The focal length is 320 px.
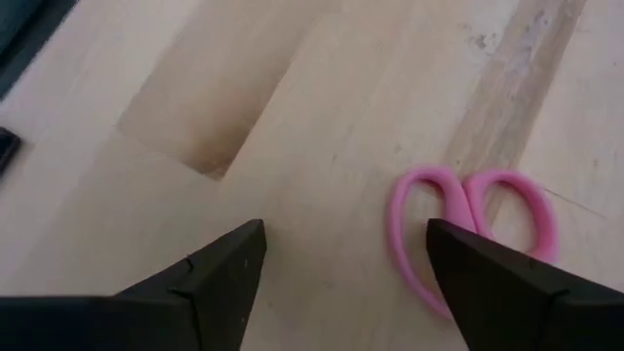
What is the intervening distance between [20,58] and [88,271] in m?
0.09

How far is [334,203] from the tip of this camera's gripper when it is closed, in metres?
0.01

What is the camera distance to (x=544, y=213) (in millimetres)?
108

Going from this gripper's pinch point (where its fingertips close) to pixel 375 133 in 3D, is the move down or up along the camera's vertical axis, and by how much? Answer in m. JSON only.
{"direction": "up", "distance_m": 0.036}

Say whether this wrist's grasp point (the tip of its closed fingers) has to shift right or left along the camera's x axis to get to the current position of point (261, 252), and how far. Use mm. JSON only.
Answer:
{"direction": "left", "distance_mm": 27}

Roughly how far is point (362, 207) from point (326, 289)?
0.099 feet

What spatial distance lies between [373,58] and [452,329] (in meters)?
0.10

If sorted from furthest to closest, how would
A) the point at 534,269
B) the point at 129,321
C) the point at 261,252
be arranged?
the point at 261,252
the point at 534,269
the point at 129,321

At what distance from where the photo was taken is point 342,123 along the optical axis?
4.53 inches

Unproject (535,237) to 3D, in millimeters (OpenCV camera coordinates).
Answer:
(76, 20, 107)

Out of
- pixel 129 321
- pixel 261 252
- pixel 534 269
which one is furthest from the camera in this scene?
pixel 261 252

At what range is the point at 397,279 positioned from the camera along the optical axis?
0.10 m

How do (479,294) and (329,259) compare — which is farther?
(329,259)

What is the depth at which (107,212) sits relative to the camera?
0.11 metres

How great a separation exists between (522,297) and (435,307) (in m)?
0.04

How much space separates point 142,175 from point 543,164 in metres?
0.14

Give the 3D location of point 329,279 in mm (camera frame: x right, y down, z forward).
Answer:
(5, 33, 106)

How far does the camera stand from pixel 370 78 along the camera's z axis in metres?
0.12

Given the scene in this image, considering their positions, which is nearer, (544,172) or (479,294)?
(479,294)

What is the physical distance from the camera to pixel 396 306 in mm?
104

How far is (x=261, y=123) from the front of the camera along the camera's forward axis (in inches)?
4.55

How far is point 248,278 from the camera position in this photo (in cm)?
8.9

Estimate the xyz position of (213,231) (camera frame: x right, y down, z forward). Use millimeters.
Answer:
(-35, 18, 109)

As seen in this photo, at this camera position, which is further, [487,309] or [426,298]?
[426,298]

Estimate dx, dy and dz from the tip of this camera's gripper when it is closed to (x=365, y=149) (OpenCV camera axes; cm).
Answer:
(0.8, -2.9, 0.4)

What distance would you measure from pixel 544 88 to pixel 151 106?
147 millimetres

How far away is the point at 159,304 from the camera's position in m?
0.05
